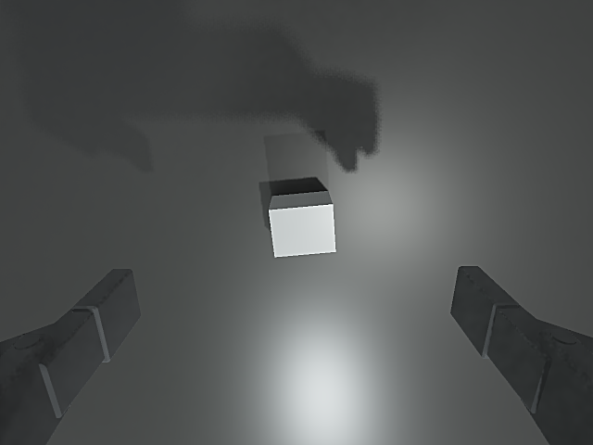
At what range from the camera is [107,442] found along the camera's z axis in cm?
26.8

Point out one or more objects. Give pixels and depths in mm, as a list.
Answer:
- block (302,223): 177 mm

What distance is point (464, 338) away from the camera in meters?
0.23

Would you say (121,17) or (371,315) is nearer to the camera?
(121,17)

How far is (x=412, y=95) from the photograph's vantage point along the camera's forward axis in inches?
7.14

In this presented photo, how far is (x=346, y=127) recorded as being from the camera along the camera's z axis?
18.7 centimetres

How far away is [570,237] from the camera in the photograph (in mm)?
209

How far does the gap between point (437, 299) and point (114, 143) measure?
218 millimetres

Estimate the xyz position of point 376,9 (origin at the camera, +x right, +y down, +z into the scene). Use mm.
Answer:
(39, -104, 168)

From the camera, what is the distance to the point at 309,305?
0.23 meters

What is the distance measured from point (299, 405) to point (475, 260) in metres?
0.16

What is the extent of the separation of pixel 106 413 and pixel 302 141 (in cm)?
24.9

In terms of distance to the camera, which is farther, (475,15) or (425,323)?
(425,323)

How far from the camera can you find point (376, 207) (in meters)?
0.20

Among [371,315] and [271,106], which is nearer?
[271,106]

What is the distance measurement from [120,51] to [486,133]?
0.20 metres

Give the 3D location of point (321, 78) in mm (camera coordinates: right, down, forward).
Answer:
(13, -75, 179)

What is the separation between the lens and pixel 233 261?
0.705ft
